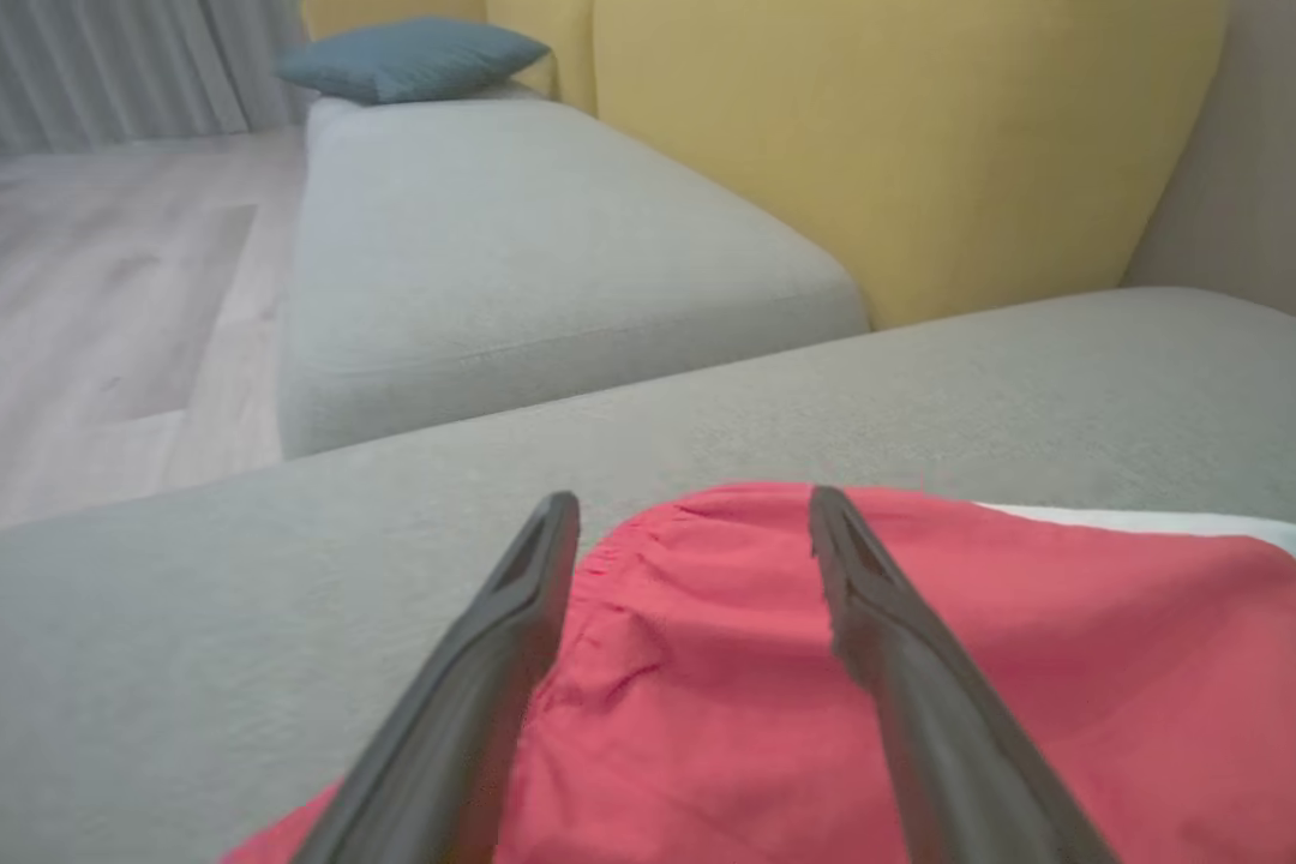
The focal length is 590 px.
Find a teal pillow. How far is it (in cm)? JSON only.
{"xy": [420, 58], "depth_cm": 124.6}
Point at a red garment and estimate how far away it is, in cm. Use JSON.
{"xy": [1231, 694], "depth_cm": 16.6}
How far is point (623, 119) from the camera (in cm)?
119.9
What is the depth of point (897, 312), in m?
0.640
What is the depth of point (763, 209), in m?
0.805
